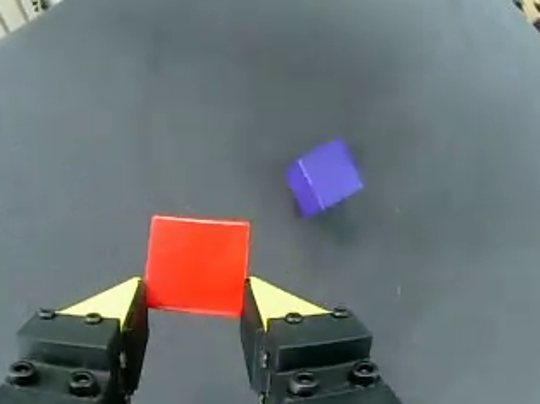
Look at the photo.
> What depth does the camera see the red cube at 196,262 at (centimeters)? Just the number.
11.5
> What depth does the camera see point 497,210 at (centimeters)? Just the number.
25.7
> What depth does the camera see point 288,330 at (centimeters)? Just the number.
8.3
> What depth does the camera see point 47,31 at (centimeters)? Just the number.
20.2
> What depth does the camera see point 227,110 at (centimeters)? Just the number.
22.1
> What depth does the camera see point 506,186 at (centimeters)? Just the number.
26.6
